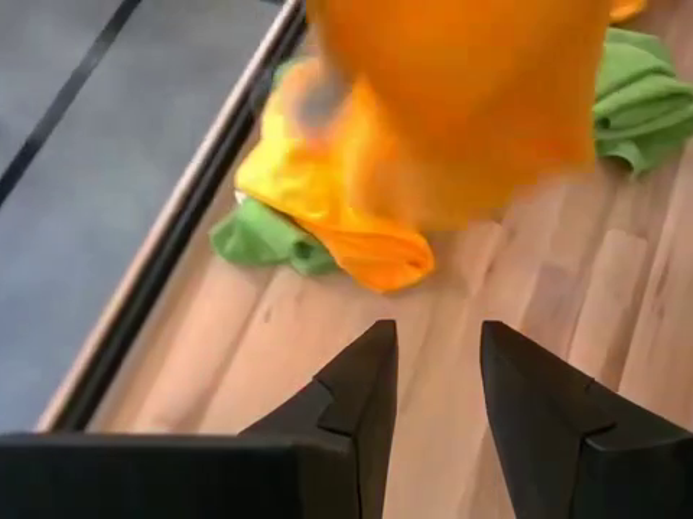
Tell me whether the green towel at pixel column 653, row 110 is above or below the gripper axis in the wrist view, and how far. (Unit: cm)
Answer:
Just 4.3 centimetres up.
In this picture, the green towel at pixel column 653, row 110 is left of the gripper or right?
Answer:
Easy: right.
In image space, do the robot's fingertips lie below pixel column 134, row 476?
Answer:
No.
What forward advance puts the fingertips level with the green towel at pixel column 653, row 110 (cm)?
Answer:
I'd say 32.8 centimetres.
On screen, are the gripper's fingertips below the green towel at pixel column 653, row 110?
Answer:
Yes.
